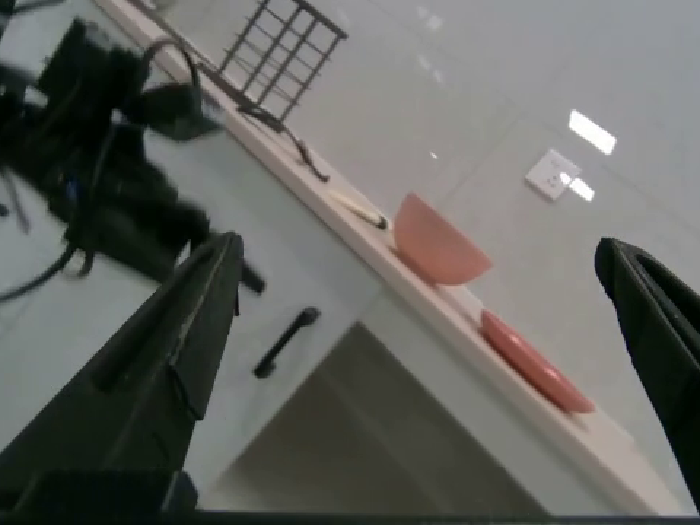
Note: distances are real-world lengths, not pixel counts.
the spot at [519, 193] to the spot at [253, 253] dist - 66.1cm
straight-line distance the spot at [493, 215] to the spot at [359, 324] - 61.0cm
measured depth of the spot at [253, 253] - 58.3cm
the spot at [89, 289] camera distance - 68.9cm
the spot at [428, 28] camera depth - 113.7cm
